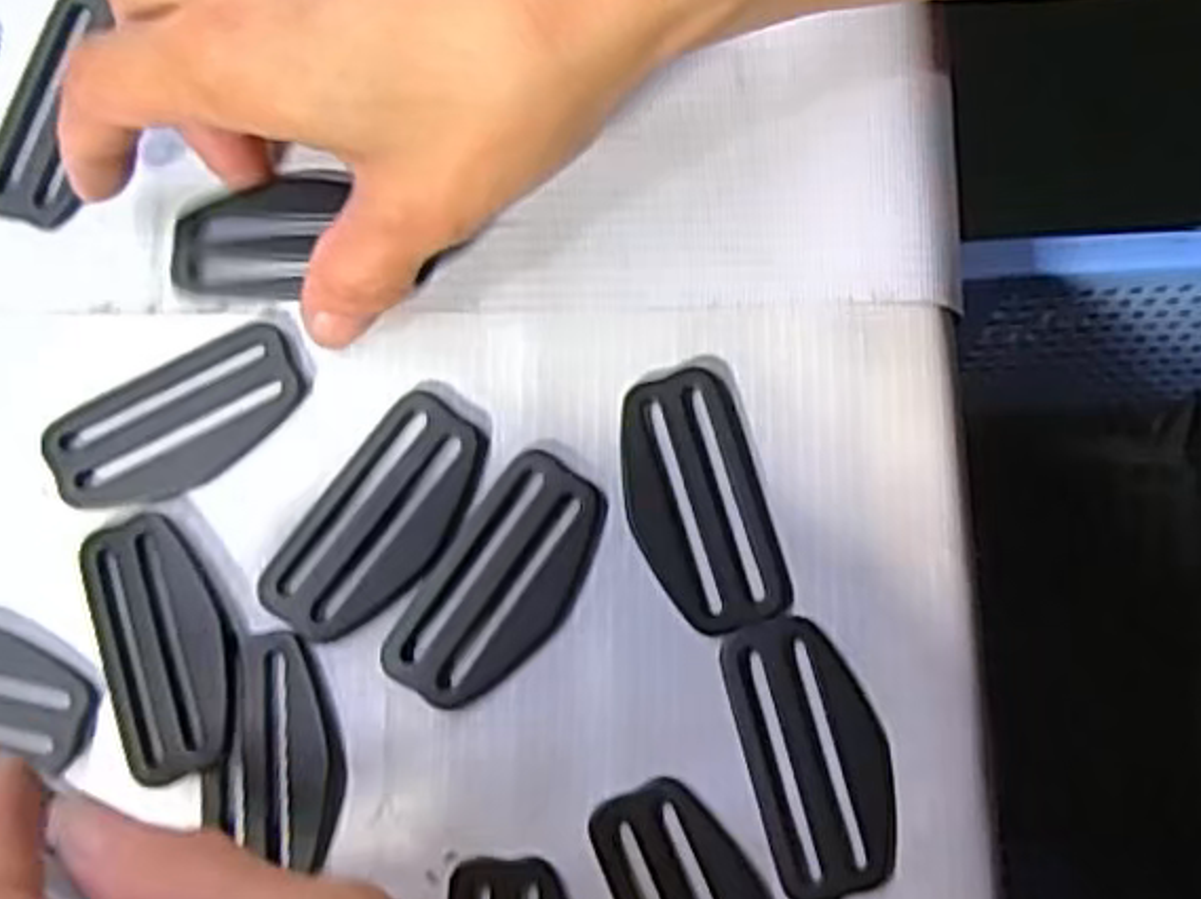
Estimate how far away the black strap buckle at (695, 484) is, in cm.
27.4
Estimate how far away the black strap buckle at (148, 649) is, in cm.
27.0
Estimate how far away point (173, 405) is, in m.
0.277
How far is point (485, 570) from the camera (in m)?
0.269
